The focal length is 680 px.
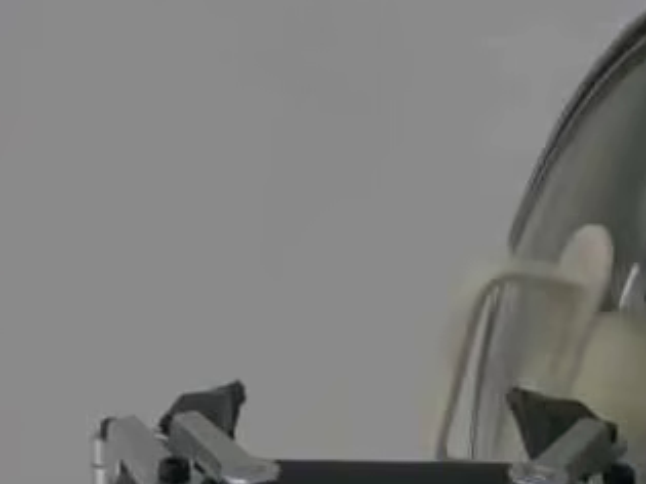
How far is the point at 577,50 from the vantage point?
533 mm

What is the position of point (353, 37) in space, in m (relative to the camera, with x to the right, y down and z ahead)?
(0.025, -0.160, 0.525)

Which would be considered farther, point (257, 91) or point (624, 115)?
point (257, 91)

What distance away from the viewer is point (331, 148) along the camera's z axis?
1.755 feet

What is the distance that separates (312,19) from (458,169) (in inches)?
6.48

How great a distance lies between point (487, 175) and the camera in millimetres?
542

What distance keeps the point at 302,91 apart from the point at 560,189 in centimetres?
26.1

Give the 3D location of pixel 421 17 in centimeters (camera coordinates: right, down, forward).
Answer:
(7.8, -17.7, 52.6)

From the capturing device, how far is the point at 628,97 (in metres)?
0.277

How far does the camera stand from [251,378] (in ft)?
1.811

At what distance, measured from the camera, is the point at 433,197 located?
1.781ft

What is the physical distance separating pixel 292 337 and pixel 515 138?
0.242 meters

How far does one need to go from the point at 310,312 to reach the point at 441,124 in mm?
185

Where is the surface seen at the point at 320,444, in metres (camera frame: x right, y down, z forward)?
(-0.001, 0.166, 0.560)

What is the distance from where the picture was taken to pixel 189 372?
549mm

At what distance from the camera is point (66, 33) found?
0.513 meters

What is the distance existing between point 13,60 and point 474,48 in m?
0.354

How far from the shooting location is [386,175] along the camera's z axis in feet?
1.769

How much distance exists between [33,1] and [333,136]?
0.245 metres

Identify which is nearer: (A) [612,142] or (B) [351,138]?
(A) [612,142]
